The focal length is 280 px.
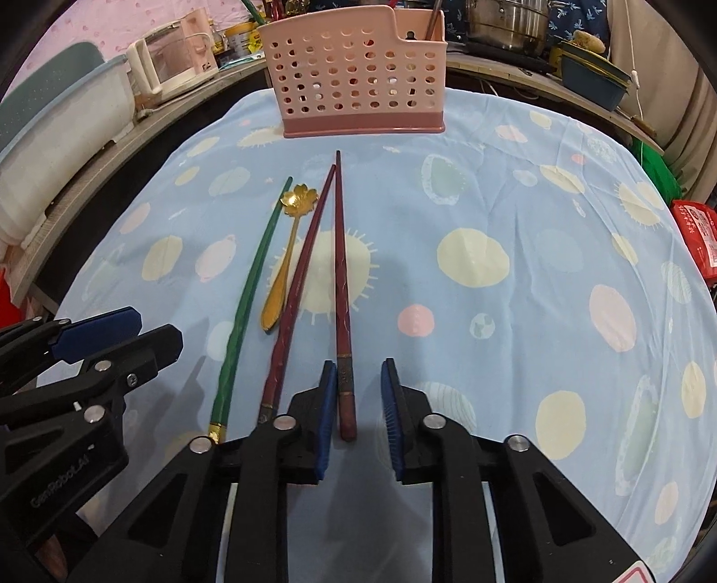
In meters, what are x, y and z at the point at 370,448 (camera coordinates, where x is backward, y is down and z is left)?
(-0.109, 0.064, -0.004)

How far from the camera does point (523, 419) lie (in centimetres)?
10.6

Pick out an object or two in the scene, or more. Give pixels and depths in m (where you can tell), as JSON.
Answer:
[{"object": "light blue planet-print cloth", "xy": [516, 233], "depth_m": 0.165}, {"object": "gold flower-head spoon", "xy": [287, 256], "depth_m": 0.172}, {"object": "green chopstick", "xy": [251, 287], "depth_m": 0.159}, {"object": "blue container", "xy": [592, 81]}, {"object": "pink perforated utensil basket", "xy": [356, 79], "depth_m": 0.210}]

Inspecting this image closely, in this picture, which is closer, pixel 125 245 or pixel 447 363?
pixel 447 363

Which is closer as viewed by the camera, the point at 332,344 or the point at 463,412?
the point at 463,412

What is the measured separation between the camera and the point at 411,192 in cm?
19.5

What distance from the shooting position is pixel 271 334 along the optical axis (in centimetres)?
14.2

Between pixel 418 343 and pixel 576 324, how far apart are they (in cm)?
9.8

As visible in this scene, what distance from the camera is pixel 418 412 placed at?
0.085 meters

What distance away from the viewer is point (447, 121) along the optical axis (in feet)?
0.871

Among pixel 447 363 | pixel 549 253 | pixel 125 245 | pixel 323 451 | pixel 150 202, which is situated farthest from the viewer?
pixel 150 202

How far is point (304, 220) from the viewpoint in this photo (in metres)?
0.189

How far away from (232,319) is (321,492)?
10.5 cm

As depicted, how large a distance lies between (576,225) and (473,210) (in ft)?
0.303

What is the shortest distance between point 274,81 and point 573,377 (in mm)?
360

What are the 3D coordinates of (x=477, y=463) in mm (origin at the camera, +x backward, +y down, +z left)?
(-58, 42, -30)

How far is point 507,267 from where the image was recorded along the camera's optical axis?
5.96 inches

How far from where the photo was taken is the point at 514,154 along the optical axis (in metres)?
0.220
